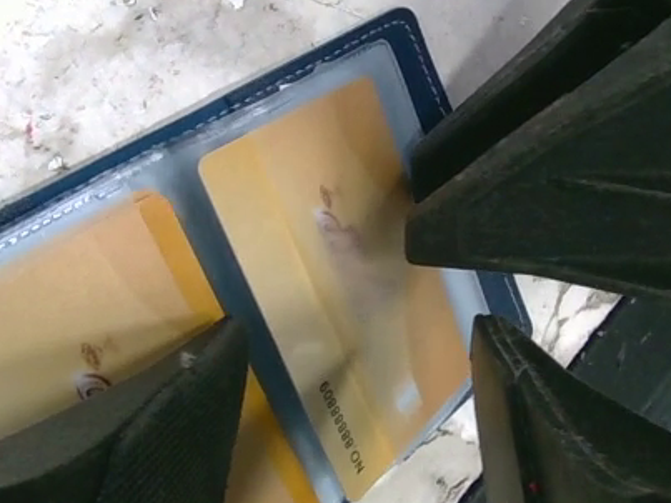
From the lens, the spot at pixel <188, 84> is about 0.153 m away.
The z-distance from the camera to the spot at pixel <616, 97> is 0.123 m.
The spot at pixel <621, 402> sits 0.257 m from the camera.
The spot at pixel <492, 112> lies at roughly 0.163 m from the camera.
